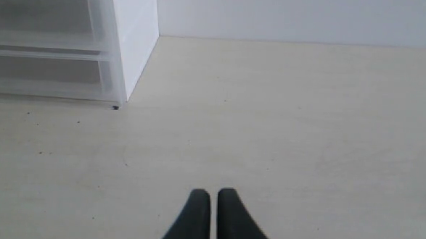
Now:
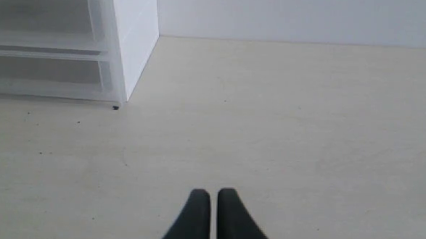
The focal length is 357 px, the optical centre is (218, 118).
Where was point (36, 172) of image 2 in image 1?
[36, 172]
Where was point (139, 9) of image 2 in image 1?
[139, 8]
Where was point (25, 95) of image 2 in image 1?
[24, 95]
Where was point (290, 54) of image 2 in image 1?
[290, 54]
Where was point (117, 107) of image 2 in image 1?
[117, 107]
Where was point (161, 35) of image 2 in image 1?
[161, 35]
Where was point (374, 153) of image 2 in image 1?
[373, 153]
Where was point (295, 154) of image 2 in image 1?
[295, 154]
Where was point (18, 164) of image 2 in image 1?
[18, 164]
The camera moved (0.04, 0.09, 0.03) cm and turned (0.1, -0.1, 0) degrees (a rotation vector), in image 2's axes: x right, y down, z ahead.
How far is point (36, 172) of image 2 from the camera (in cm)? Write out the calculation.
In image 1: (36, 172)
Lens distortion: small
Corrected for the turn = (36, 172) rotated by (-0.1, 0.1, 0) degrees = (37, 173)
Parallax in x = 37 − 36 = 1 px, too small to triangulate
Depth ≈ 37.4 cm
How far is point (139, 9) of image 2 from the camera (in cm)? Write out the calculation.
In image 1: (139, 8)
Lens distortion: small
Corrected for the turn = (139, 8) rotated by (-0.1, 0.1, 0) degrees = (140, 9)
Parallax in x = 140 − 139 = 1 px, too small to triangulate
Depth ≈ 52.7 cm
